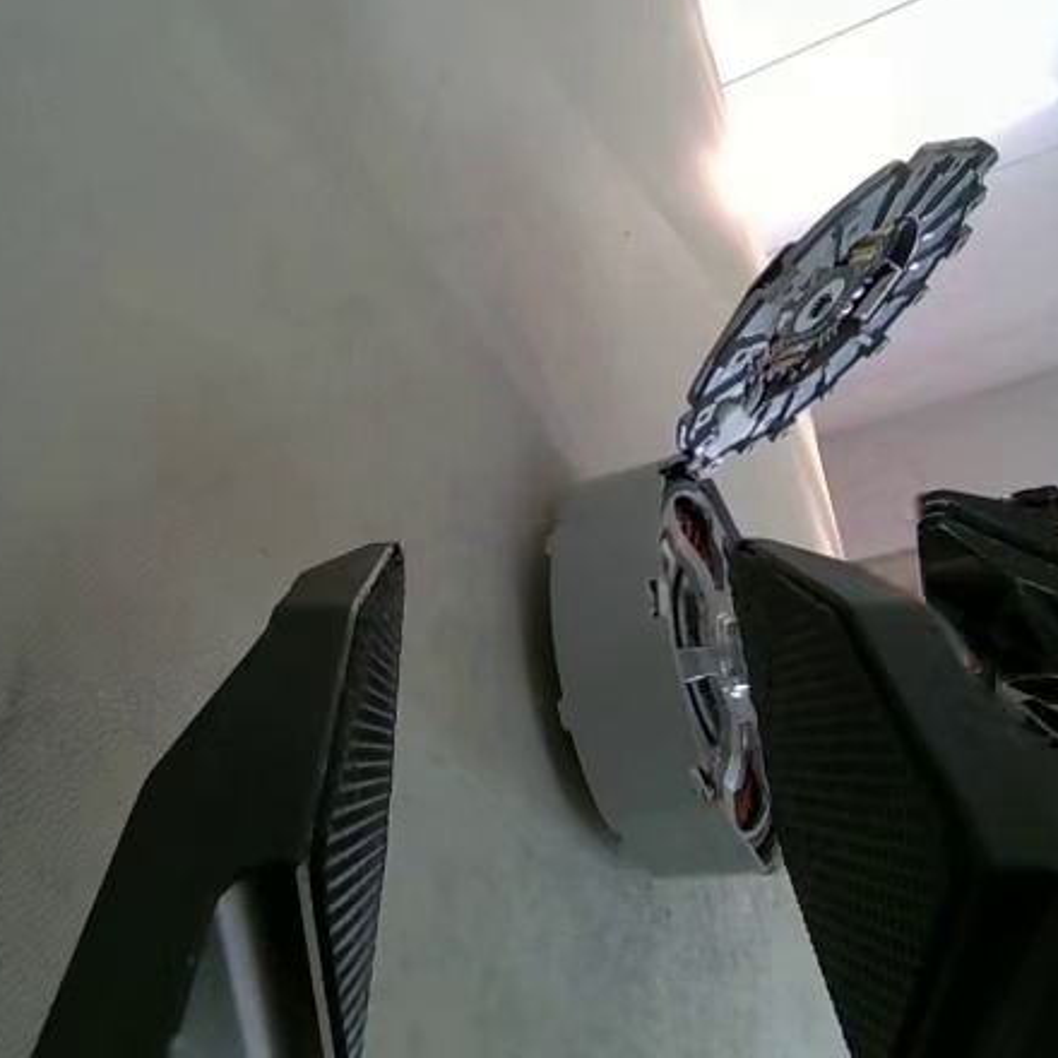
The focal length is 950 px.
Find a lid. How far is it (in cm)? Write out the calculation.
Pixel: (818, 311)
Endpoints: (675, 432), (996, 156)
Size in the image = √((996 − 675)² + (432 − 156)²) = 423 px
Physical size ≈ 9.3 cm
Distance from the camera = focal length × physical size ÷ size in the image = 950 × 9.3 ÷ 423 = 20.9 cm
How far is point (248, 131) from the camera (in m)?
0.158
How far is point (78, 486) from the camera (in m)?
0.108
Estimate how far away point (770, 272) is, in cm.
18.9
